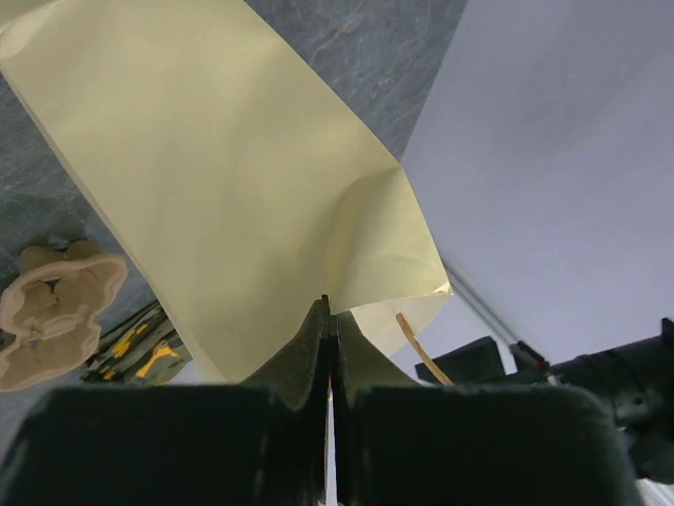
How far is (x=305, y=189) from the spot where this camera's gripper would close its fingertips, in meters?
0.056

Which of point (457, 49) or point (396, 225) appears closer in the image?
point (396, 225)

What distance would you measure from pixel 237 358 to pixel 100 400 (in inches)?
5.46

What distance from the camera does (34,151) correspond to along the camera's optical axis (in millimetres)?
310

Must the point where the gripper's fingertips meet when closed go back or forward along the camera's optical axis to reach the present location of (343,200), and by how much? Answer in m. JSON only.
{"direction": "forward", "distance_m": 0.020}

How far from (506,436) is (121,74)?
0.212m

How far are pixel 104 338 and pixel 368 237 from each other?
55.2 centimetres

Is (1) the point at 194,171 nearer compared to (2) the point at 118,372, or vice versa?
(1) the point at 194,171

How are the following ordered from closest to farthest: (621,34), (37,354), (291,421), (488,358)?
(291,421) < (488,358) < (37,354) < (621,34)

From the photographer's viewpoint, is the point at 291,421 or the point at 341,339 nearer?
the point at 291,421

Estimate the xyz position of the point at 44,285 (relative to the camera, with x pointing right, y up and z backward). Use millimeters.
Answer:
(-292, -31, -410)

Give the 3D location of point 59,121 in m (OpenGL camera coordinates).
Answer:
(-0.123, 0.059, -0.182)

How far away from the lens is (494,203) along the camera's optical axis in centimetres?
79.6

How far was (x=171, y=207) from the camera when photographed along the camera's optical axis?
0.179 meters

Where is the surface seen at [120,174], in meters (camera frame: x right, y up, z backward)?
(-0.094, 0.035, -0.179)

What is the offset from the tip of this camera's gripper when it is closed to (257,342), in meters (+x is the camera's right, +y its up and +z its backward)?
(-0.030, -0.015, -0.019)

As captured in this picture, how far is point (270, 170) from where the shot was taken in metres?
0.180

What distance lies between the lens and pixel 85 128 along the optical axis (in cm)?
18.1

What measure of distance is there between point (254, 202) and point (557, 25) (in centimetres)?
58.5

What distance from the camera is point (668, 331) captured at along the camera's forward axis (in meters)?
0.328

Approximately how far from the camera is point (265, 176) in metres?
0.179

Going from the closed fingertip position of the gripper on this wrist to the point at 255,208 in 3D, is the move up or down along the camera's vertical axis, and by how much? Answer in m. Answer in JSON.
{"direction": "up", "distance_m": 0.040}

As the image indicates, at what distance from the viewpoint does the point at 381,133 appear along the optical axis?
67.9 centimetres

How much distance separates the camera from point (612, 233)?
0.641m

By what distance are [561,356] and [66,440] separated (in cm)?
98.4

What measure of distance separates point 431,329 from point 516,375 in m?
0.642

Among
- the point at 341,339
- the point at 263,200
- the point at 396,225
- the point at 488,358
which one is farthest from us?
the point at 488,358
